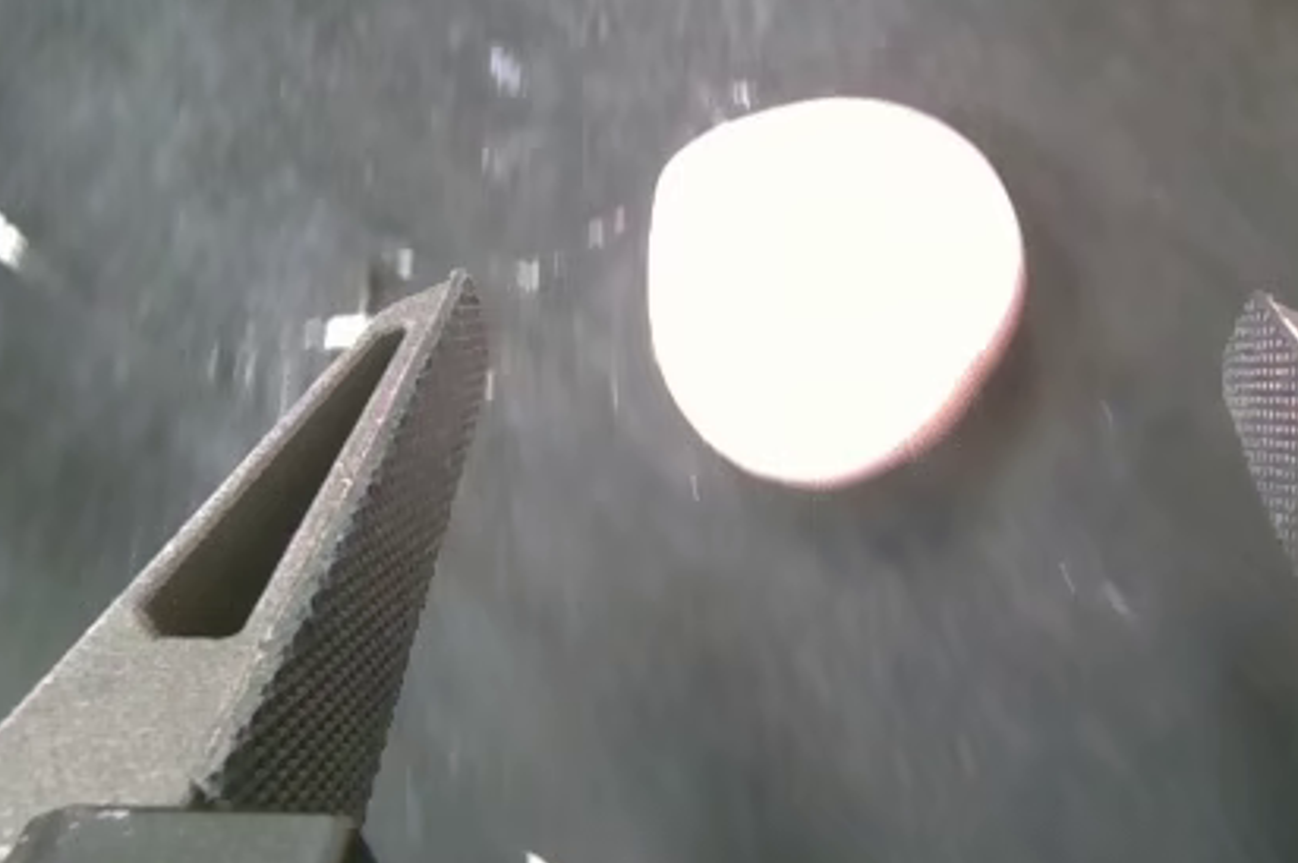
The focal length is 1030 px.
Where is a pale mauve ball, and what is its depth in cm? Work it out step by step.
Position in the image: (833, 281)
Edges: (836, 99), (836, 486)
Apparent size = 486 - 99 = 387 px
True size ≈ 7.0 cm
Depth = focal length * true size / apparent size = 1030 * 7.0 / 387 = 18.6 cm
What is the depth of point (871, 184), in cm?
17.8
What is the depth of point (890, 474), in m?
0.209
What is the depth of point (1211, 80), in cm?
19.8
